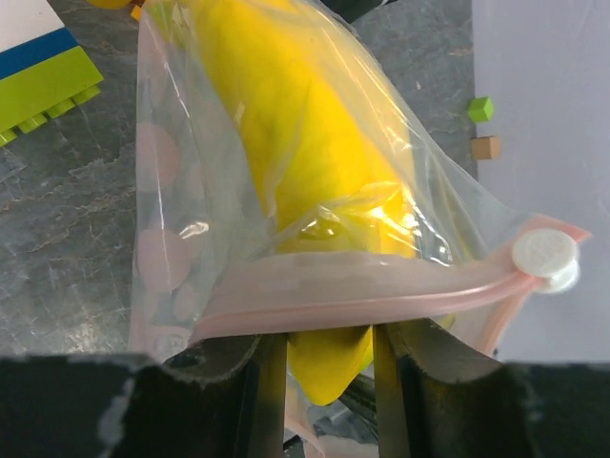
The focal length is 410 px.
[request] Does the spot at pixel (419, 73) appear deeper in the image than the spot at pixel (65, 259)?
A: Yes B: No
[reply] A
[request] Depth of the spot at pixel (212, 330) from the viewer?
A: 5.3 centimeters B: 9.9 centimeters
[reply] B
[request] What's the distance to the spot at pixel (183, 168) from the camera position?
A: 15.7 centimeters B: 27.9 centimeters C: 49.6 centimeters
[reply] B
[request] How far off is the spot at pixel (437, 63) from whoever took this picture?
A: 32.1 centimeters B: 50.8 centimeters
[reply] B
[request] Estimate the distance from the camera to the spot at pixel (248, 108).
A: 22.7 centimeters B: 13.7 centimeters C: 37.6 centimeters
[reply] B
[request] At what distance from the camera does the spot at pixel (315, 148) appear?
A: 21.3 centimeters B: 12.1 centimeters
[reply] B
